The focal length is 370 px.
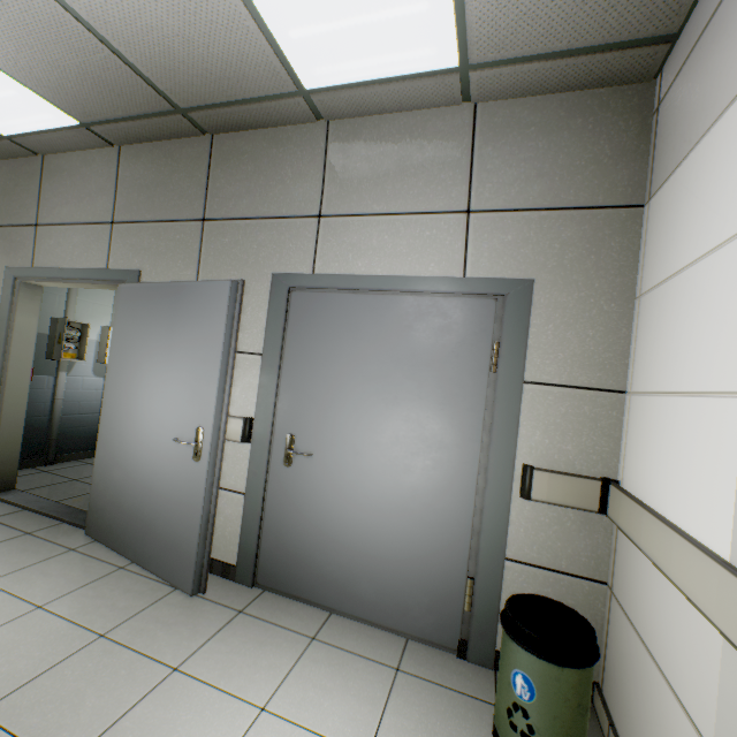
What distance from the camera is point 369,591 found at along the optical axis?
229 cm

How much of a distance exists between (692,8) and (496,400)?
1960mm

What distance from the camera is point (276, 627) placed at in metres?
2.18

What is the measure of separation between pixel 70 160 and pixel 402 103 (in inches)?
125

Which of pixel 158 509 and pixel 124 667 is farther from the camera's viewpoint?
pixel 158 509

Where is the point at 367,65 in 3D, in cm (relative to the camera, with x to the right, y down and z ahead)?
(0, -172, 209)

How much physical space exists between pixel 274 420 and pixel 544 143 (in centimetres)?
241

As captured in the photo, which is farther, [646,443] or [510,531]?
[510,531]

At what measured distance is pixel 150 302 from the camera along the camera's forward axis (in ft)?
9.07

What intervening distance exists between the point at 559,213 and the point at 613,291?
21.1 inches

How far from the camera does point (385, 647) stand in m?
2.11

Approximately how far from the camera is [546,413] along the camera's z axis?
6.75 ft

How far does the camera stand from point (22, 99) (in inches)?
108

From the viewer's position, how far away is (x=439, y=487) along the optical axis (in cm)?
219

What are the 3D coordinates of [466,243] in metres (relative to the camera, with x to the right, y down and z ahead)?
(0.60, -0.76, 2.25)

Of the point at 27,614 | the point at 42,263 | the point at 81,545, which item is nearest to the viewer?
the point at 27,614

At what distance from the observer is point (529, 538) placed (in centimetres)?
204

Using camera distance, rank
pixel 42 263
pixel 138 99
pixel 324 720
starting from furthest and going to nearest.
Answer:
pixel 42 263 > pixel 138 99 > pixel 324 720

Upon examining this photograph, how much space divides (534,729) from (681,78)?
2870mm

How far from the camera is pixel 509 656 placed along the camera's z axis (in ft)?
5.18

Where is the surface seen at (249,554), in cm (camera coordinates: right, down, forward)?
(-83, 129, 255)

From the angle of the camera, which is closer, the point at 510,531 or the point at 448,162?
the point at 510,531

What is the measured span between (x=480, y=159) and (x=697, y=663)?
8.12 ft
